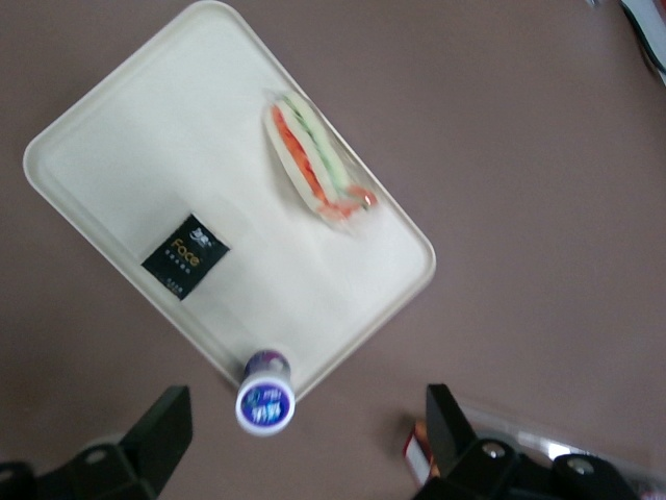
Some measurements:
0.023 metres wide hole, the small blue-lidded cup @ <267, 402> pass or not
No.
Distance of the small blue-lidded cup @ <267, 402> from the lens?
0.371 metres.
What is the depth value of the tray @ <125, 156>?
0.409 metres.
